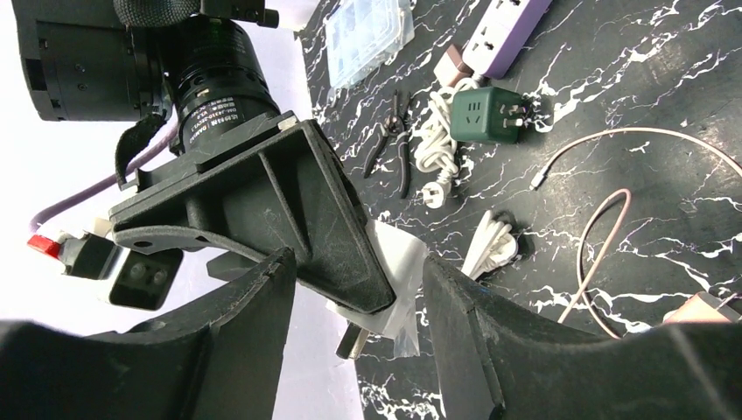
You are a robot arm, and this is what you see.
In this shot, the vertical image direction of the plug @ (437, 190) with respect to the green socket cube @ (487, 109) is down.
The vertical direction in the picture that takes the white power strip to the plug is down.
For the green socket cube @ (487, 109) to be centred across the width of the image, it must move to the left.
